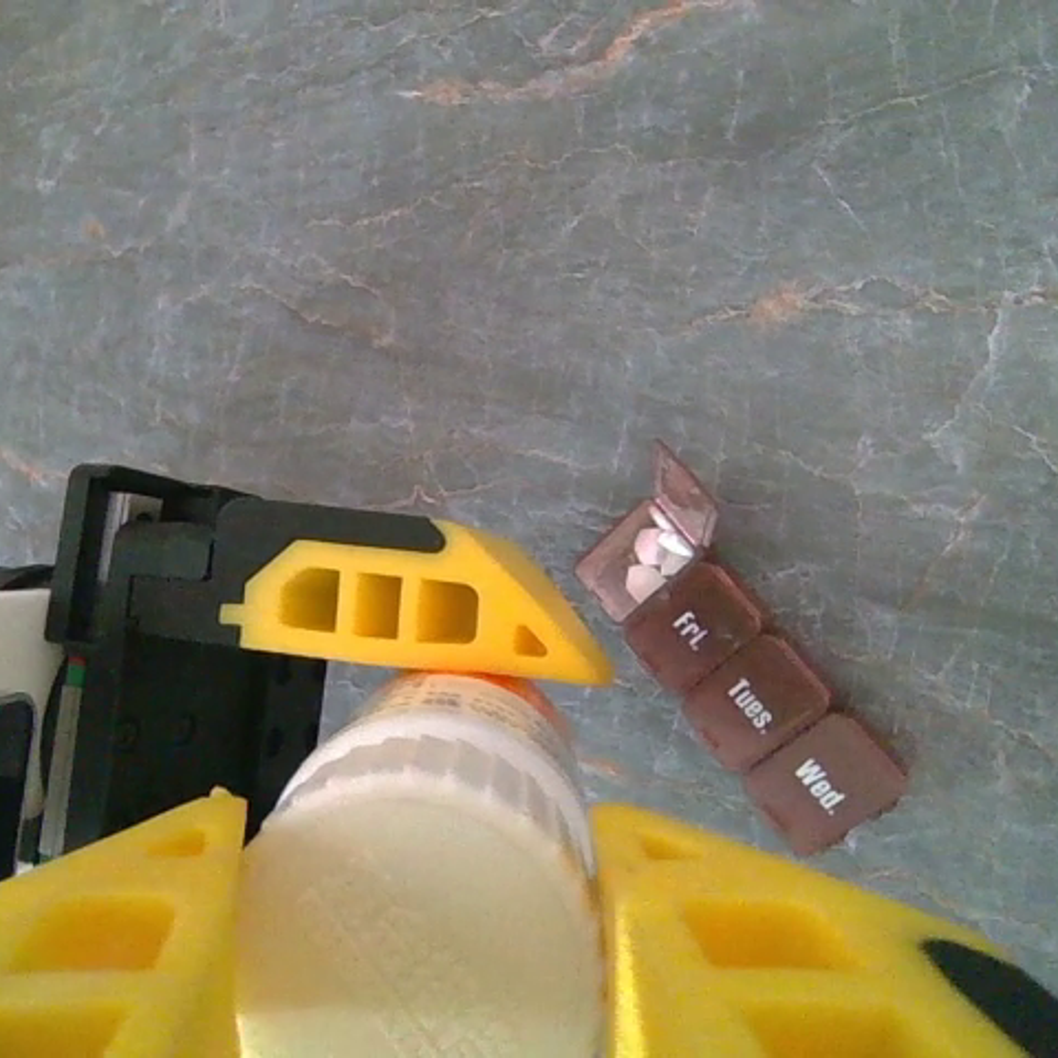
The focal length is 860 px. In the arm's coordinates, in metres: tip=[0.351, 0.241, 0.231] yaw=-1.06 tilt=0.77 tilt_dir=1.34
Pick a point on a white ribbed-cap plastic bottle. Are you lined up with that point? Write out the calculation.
White ribbed-cap plastic bottle: at (417, 915)
Where the gripper would land if lowered vertically: (433, 845)
Offset right in the picture: about 0.008 m
Offset up in the picture: about -0.001 m
Picture right, in the arm's axes = (cos(yaw), sin(yaw)) = (cos(-1.06), sin(-1.06)) = (0.489, -0.872)
Picture up, in the arm's axes = (-sin(yaw), cos(yaw)) = (0.872, 0.489)
Move = offset right * picture right + offset up * picture up = 0.008 * (0.489, -0.872) + (-0.001) * (0.872, 0.489) = (0.003, -0.007) m
Goal = tip + move = (0.351, 0.241) + (0.003, -0.007) = (0.354, 0.234) m
Distance to move = sqrt(0.003^2 + (-0.007)^2) = 0.008 m
Lined up (within 0.02 m)? 0.008 < 0.02, so yes
